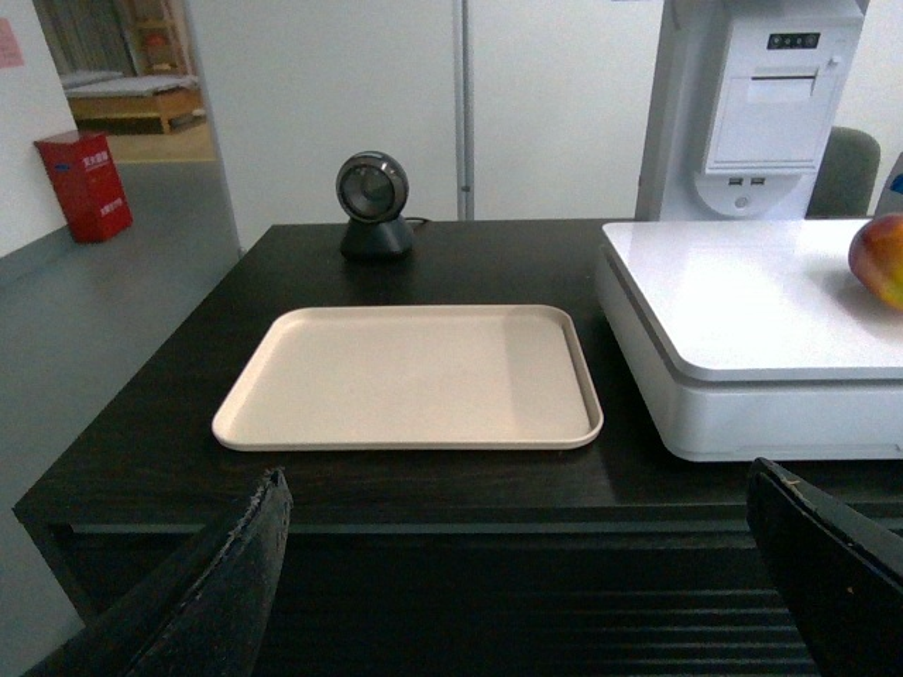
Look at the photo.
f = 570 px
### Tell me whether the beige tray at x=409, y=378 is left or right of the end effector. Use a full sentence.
Compared with the jaws, the beige tray at x=409, y=378 is off to the left.

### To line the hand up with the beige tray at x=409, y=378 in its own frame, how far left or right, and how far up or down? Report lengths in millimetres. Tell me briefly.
Move 56 mm to the left and 206 mm down.

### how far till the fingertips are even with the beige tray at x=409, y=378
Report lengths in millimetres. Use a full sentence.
Along the tool axis, the beige tray at x=409, y=378 sits beyond the tool tip by 345 mm.

